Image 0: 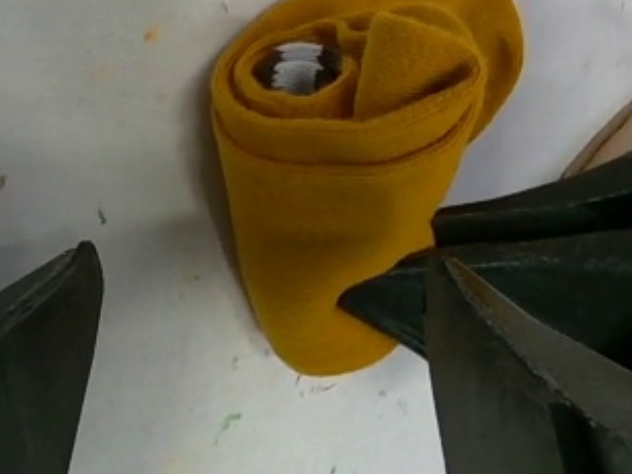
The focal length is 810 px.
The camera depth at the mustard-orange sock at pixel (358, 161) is 6.6 in.
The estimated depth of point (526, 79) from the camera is 12.7 in.
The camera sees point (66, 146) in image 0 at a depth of 6.0 in.
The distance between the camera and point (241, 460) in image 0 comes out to 9.0 in.
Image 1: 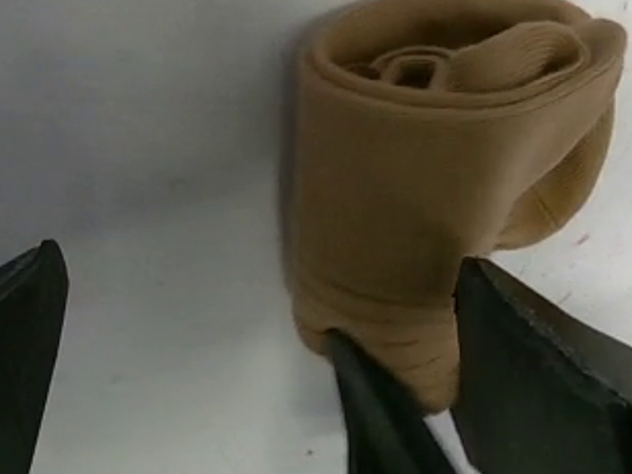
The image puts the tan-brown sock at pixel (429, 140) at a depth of 6.1 in.
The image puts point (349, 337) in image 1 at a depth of 7.3 in.
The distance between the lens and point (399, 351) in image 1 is 7.2 in.
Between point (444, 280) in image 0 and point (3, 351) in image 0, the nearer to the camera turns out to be point (3, 351) in image 0.
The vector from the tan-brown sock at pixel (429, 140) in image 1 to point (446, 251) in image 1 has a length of 1.1 in.
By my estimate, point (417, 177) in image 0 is 6.9 in from the camera.
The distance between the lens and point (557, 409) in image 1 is 3.8 in.
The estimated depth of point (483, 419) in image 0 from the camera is 4.2 in.
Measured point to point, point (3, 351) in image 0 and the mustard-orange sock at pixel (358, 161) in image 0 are 3.5 in apart.
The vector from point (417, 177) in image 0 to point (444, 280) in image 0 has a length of 1.8 in.
